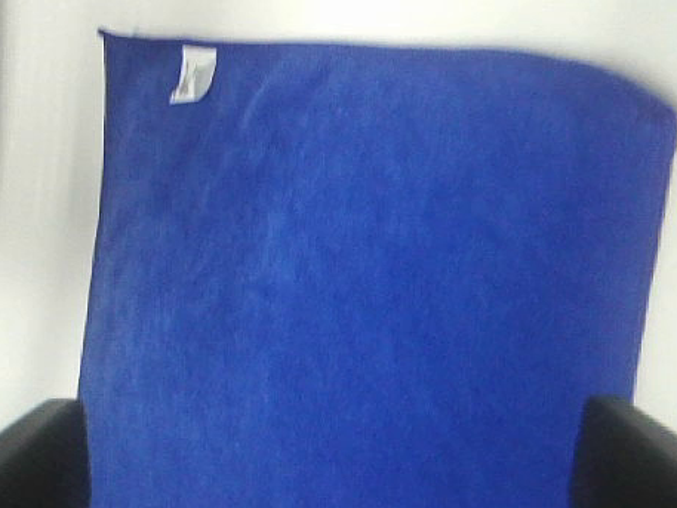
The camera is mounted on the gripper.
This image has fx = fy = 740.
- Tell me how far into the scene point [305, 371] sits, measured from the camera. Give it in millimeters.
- 400 mm.
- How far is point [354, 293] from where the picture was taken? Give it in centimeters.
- 38.5 cm.
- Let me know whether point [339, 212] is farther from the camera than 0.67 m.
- No.
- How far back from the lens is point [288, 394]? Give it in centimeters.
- 40.5 cm.
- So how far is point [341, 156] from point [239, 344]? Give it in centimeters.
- 12.3 cm.
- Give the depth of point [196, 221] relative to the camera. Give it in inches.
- 17.3 in.
